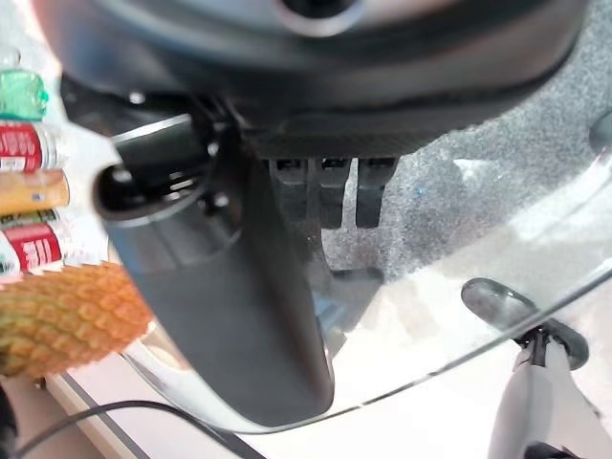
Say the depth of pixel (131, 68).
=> 42mm
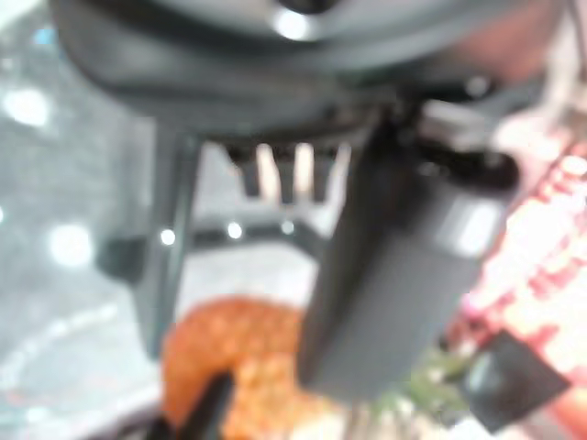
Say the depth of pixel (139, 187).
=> 299mm
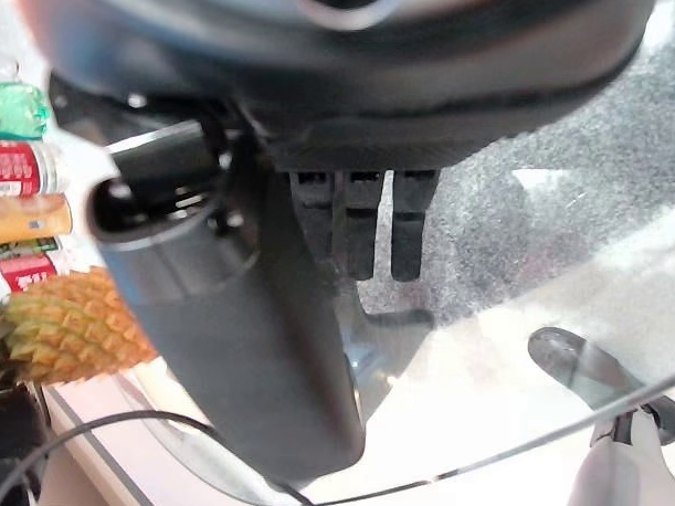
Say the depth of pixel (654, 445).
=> 353mm
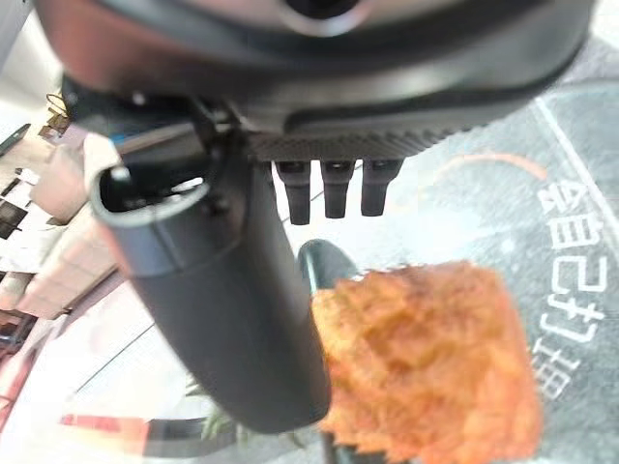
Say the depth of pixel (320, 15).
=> 37mm
